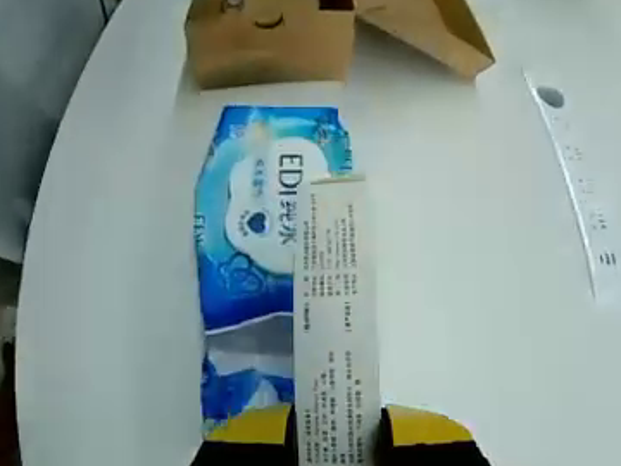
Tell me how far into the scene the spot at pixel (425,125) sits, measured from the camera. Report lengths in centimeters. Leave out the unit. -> 33.6
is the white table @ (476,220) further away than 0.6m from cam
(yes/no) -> No.
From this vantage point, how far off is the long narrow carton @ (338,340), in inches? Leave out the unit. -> 4.3
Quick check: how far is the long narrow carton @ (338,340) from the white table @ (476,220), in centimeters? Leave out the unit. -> 23.7
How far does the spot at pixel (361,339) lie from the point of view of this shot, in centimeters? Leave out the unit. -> 11.0
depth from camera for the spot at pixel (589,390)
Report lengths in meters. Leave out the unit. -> 0.233
